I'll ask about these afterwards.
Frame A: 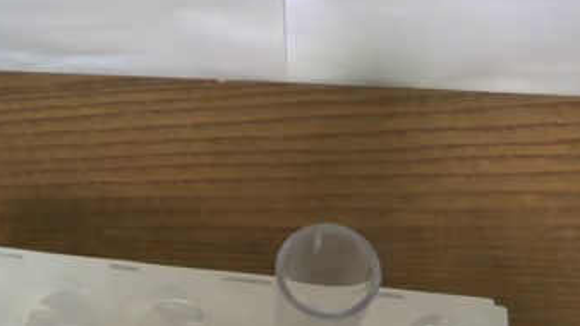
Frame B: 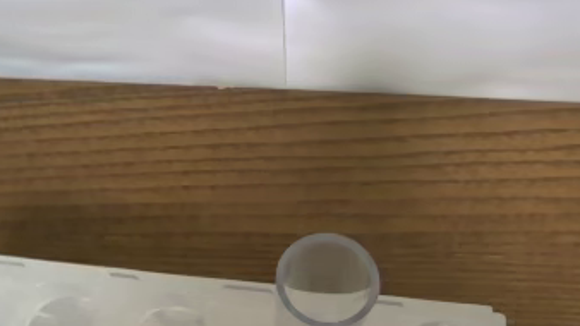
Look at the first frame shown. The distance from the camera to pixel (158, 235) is 24cm.
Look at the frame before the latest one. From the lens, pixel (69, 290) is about 14cm away.
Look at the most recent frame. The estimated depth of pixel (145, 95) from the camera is 29cm.
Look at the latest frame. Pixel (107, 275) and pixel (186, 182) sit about 12cm from each other.
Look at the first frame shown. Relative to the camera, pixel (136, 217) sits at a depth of 25cm.
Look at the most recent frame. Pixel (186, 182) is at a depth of 26cm.
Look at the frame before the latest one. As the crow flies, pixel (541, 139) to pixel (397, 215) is 8cm.
